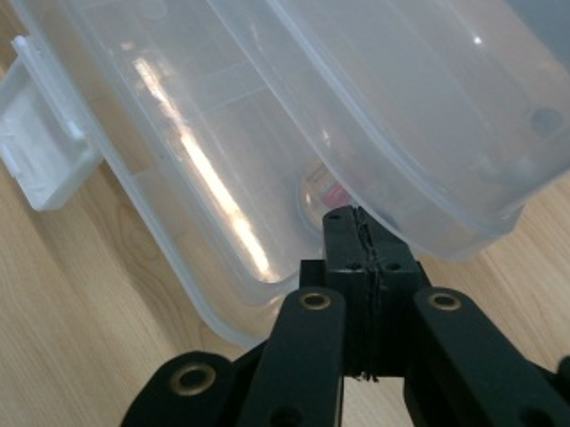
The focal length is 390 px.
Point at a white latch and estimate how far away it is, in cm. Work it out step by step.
Pixel: (34, 118)
Opposite edges: (7, 72), (76, 187)
Span in pixels = √((76 - 7)² + (187 - 72)²) = 134 px
True span ≈ 6.9 cm
Distance = focal length · true span / span in pixels = 390 · 6.9 / 134 = 20.1 cm
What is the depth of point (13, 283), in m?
0.23
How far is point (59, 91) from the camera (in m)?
0.17
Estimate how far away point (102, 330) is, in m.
0.23
